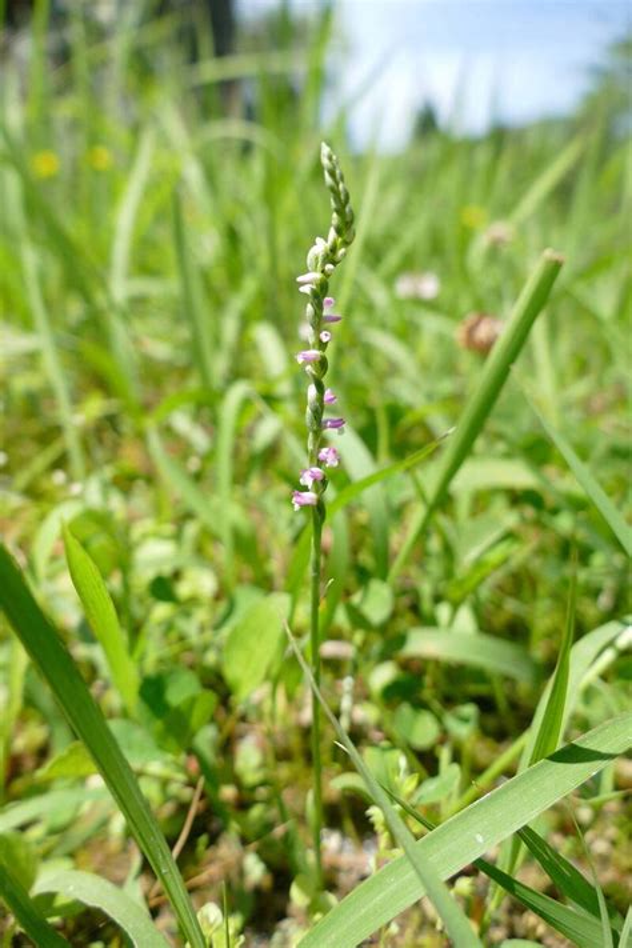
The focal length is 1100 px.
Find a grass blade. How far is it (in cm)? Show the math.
Pixel: (486, 394)
Endpoints: (392, 578), (555, 252)
Span in the image = √((555 - 392)² + (578 - 252)²) = 364 px
Actual span ≈ 8.4 cm
Depth = focal length · actual span / span in the image = 1100 · 8.4 / 364 = 25.4 cm
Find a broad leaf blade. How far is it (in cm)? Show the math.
Pixel: (102, 619)
Endpoints: (67, 527), (132, 715)
Span in the image = √((132 - 67)² + (715 - 527)²) = 199 px
Actual span ≈ 4.3 cm
Depth = focal length · actual span / span in the image = 1100 · 4.3 / 199 = 23.8 cm
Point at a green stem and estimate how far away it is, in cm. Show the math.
Pixel: (318, 682)
Endpoints: (315, 508), (318, 887)
Span in the image = √((318 - 315)² + (887 - 508)²) = 379 px
Actual span ≈ 7.9 cm
Depth = focal length · actual span / span in the image = 1100 · 7.9 / 379 = 22.9 cm
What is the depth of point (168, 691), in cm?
27.2
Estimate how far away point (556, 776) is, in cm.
21.5
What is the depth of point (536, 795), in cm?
21.3
